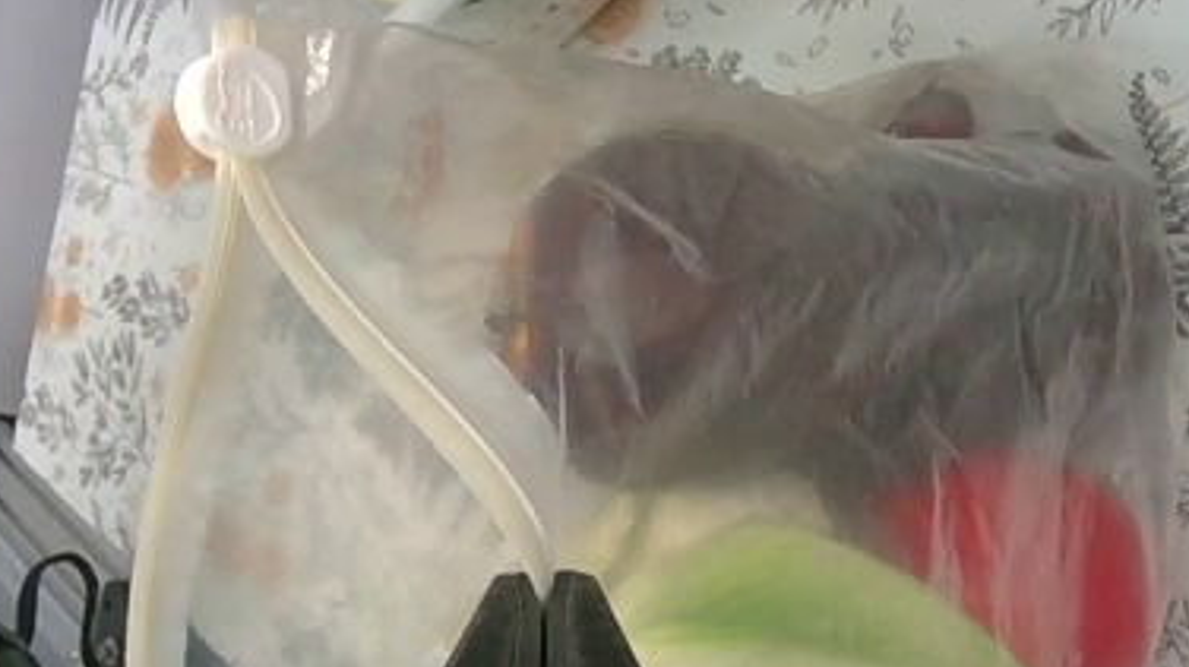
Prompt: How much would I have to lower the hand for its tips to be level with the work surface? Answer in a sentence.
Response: The drop is 9.2 inches.

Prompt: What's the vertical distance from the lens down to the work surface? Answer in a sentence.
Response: It's 13.4 inches up.

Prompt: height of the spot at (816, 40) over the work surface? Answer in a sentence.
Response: It's 0.0 inches up.

